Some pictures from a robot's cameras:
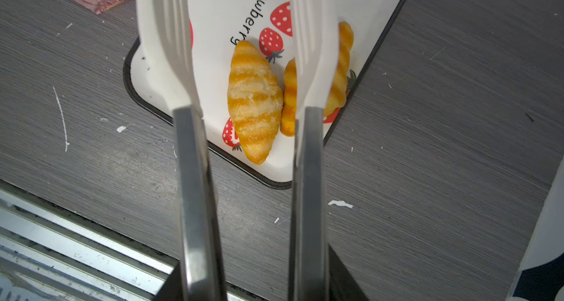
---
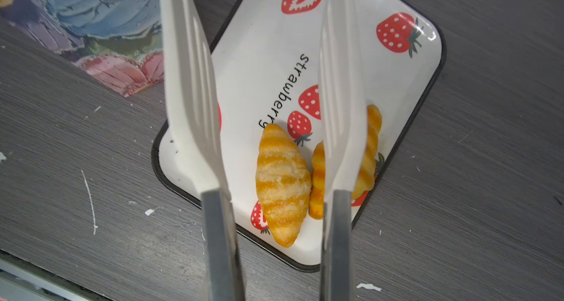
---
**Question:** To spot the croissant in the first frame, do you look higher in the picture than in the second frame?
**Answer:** Yes

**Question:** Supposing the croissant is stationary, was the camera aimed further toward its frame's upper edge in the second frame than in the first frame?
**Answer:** Yes

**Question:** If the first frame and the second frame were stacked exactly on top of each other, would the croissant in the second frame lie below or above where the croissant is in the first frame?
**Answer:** Below

